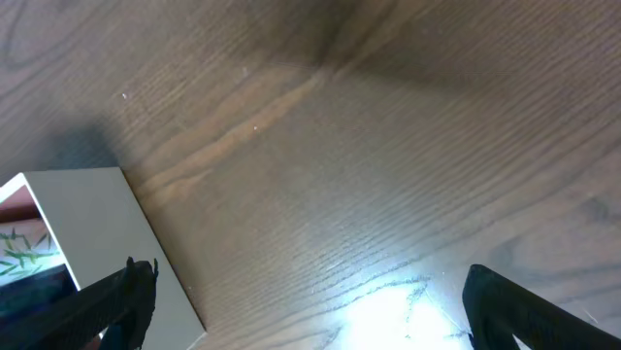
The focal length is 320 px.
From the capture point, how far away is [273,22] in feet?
0.90

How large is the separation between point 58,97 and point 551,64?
461 millimetres

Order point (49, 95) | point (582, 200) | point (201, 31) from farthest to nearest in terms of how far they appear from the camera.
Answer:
1. point (49, 95)
2. point (201, 31)
3. point (582, 200)

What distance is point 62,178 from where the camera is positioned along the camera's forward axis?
263 millimetres

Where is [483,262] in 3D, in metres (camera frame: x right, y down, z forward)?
(0.137, 0.068, 0.243)

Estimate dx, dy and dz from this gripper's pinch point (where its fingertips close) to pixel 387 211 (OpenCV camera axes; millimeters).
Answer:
(66, -4, 164)

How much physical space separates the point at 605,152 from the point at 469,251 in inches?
4.51

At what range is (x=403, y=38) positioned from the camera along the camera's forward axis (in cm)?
24.6

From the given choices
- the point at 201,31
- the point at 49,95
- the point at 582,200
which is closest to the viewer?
the point at 582,200

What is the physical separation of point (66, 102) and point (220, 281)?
256 millimetres

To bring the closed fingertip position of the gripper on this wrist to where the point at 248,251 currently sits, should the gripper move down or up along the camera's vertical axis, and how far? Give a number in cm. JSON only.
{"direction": "down", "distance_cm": 3.8}

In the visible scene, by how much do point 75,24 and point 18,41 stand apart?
8.1 centimetres

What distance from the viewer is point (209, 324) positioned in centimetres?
31.1

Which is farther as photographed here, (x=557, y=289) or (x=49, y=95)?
(x=49, y=95)

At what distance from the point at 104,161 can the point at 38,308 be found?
0.15 metres

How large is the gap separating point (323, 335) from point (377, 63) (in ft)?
0.78

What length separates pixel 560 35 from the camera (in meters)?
0.22

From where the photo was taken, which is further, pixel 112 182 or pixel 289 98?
pixel 112 182

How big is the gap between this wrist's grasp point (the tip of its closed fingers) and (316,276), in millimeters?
192

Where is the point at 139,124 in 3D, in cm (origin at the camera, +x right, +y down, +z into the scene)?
(-17.0, -4.9, 31.6)

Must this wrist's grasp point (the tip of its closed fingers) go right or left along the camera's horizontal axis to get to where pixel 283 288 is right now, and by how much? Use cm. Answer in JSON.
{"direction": "left", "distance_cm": 2.2}

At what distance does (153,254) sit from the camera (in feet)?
1.00

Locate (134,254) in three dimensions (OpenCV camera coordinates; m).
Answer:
(-0.159, 0.074, 0.287)

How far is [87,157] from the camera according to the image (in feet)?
1.10

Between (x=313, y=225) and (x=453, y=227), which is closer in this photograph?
(x=453, y=227)

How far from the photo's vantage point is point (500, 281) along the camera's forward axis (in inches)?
3.14

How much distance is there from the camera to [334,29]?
260mm
